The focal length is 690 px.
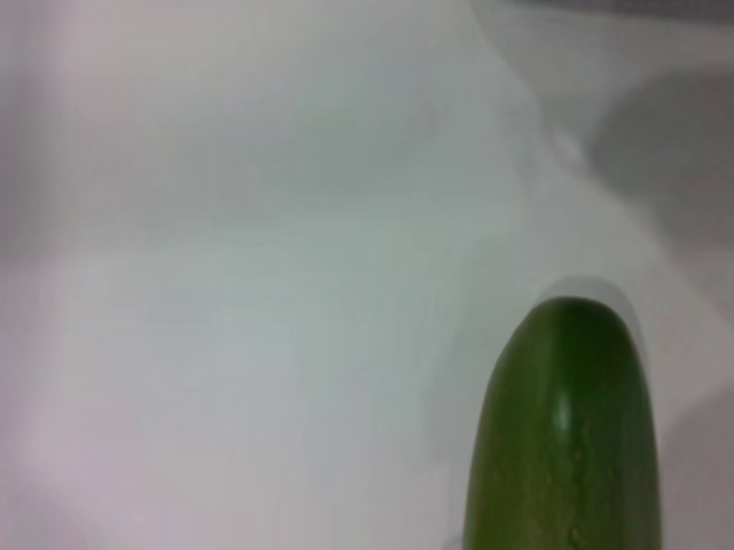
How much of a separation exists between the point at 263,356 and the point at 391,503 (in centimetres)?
6.3

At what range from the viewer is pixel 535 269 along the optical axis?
21.9 centimetres

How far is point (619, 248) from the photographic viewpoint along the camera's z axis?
21.7cm

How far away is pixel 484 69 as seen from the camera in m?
0.221

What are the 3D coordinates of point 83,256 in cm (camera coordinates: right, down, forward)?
(-9.5, -0.7, 22.8)

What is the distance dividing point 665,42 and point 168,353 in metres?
0.184

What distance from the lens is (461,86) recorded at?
0.726 ft

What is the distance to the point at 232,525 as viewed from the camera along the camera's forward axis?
22.6 cm

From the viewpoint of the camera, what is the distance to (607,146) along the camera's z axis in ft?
0.714

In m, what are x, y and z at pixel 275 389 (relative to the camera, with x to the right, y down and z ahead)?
(-0.032, 0.036, 0.225)

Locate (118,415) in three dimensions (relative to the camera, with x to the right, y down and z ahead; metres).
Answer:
(-0.083, 0.045, 0.227)

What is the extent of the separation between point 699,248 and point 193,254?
15.9 cm

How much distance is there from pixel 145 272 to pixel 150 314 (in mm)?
14

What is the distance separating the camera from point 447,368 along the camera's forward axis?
0.727 ft

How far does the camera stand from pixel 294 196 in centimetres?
22.6

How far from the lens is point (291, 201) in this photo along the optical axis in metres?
0.226

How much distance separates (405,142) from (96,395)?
129 millimetres
